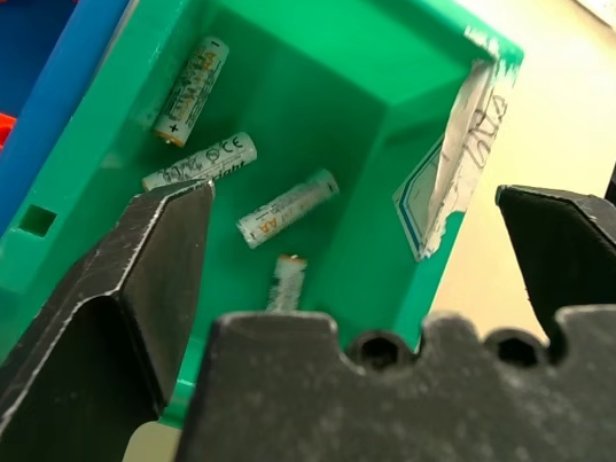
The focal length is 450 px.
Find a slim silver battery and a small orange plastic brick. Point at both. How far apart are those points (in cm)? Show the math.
Slim silver battery: pixel (184, 106), depth ~ 19.7 cm
Small orange plastic brick: pixel (0, 126), depth ~ 16.8 cm
Gap across the image ~ 6.2 cm
Depth gap = 19.7 - 16.8 = 2.9 cm
Straight-line distance = sqrt(gap across the image**2 + depth gap**2) = sqrt(6.2**2 + 2.9**2) = 6.8 cm
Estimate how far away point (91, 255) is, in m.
0.064
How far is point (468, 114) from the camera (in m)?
0.163
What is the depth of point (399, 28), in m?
0.167
